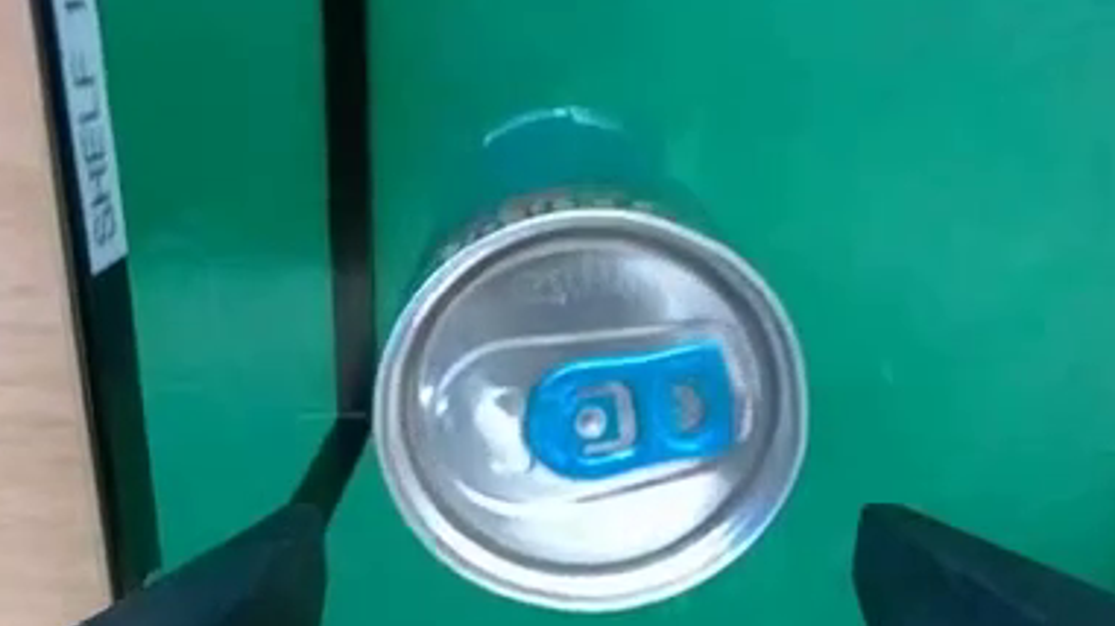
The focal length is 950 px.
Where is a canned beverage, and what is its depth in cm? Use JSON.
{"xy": [592, 408], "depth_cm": 12.0}
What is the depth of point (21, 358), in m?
0.103
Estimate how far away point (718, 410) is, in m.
0.119
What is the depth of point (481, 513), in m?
0.126
